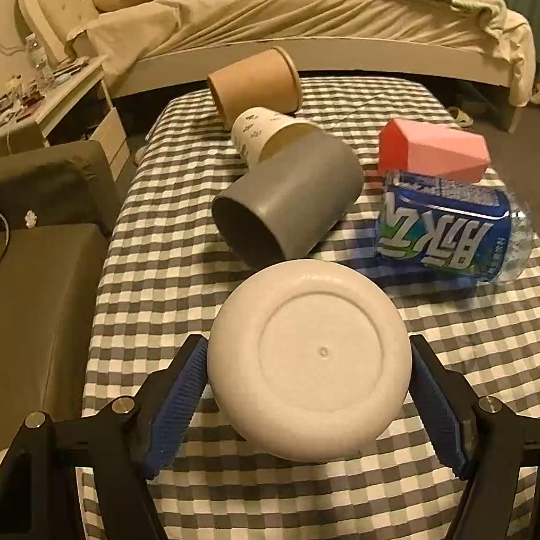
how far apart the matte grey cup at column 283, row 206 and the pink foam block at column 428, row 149 13.8 cm.
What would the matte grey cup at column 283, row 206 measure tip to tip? 11.5 cm.
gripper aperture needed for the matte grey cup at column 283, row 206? 6.6 cm.
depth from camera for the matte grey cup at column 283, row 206 19.7 cm.
